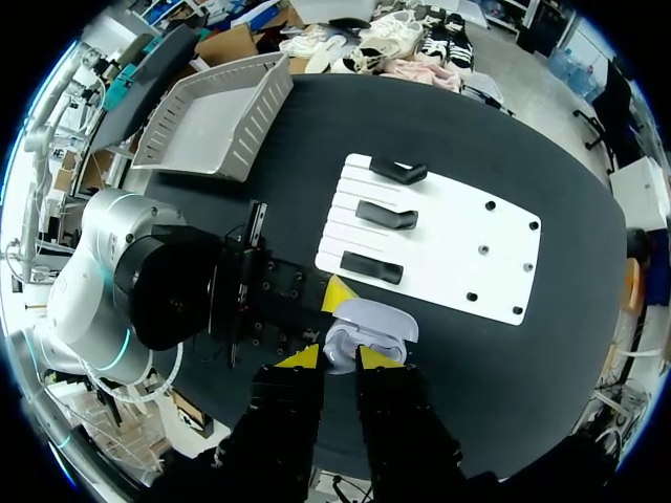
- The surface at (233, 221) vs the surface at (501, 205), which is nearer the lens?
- The surface at (501, 205)
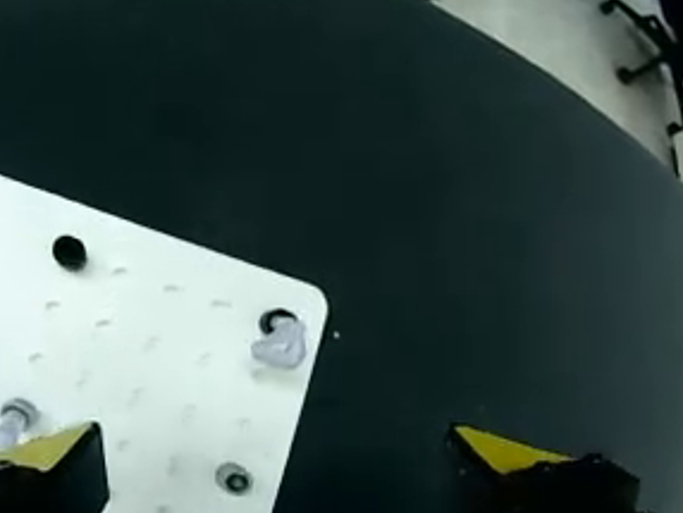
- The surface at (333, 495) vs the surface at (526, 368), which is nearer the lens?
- The surface at (333, 495)
